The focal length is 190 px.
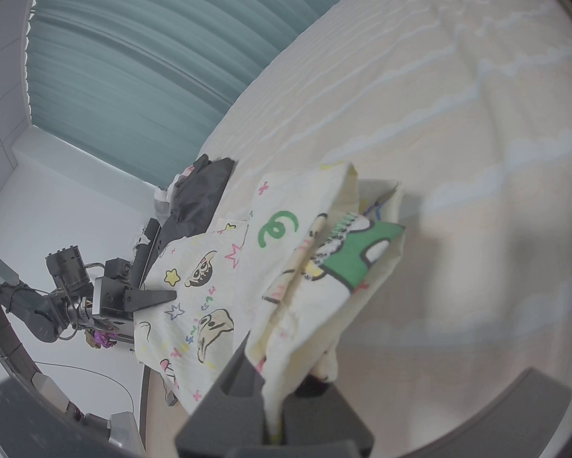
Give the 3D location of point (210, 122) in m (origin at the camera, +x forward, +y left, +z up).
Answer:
(1.506, 0.687, 0.995)

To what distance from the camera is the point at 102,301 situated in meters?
0.144

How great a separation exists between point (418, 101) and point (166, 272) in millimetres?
320

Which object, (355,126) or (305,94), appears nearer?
(355,126)

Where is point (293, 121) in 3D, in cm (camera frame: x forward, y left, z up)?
(28.1, -1.4, 17.6)

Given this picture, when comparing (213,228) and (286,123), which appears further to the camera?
(213,228)

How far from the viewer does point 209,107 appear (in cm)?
136.9

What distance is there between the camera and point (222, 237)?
0.657ft

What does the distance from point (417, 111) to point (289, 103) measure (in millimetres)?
277

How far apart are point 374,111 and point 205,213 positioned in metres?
0.355

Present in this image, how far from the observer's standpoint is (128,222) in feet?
6.212

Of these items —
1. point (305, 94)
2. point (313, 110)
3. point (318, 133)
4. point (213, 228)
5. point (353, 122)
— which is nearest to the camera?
point (353, 122)

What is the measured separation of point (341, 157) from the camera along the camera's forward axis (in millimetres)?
171

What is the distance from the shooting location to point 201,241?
0.205 meters

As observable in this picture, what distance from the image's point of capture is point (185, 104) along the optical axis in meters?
1.312

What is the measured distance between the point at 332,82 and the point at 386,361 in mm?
337

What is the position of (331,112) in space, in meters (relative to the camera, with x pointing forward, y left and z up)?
(0.210, -0.060, 0.145)

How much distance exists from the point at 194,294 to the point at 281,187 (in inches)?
5.87

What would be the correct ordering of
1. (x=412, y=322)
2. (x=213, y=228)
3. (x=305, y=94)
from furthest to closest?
(x=213, y=228), (x=305, y=94), (x=412, y=322)

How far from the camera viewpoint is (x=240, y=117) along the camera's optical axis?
675 millimetres

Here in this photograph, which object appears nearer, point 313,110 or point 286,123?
point 313,110

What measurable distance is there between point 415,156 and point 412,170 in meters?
0.013

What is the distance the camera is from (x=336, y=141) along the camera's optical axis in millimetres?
184
